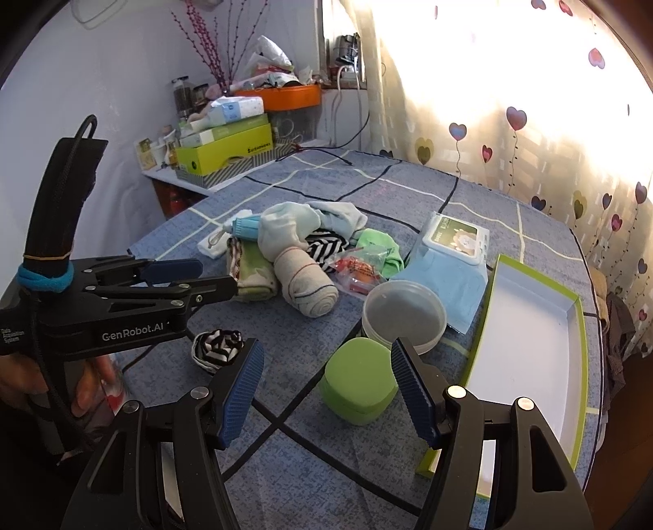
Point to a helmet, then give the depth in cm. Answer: Not visible.
